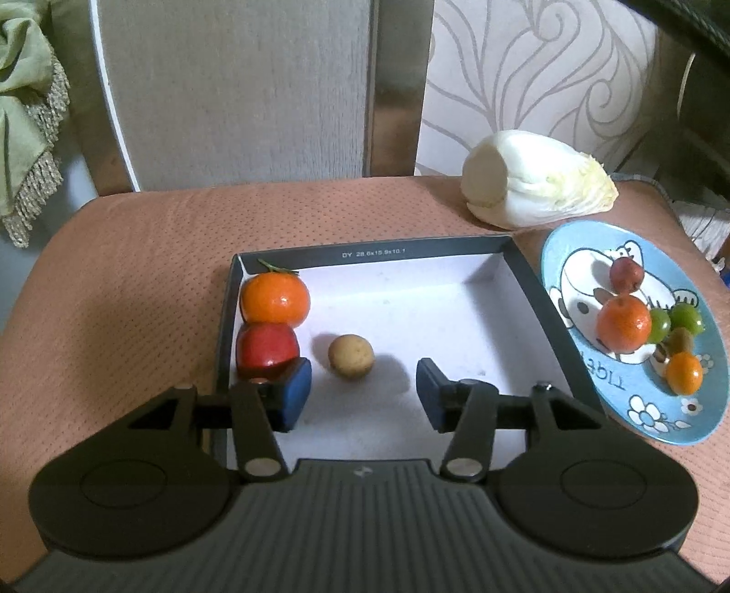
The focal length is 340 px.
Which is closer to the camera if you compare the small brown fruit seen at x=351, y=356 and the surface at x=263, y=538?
Pretty sure it's the surface at x=263, y=538.

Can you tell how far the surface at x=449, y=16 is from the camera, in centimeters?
28.1 centimeters from the camera.

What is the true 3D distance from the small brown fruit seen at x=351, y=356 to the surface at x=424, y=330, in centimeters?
Roughly 5.4 centimeters.

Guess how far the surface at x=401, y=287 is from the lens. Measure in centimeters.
I'd estimate 21.1 centimeters.

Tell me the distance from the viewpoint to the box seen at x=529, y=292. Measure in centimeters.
18.4 centimeters or so.

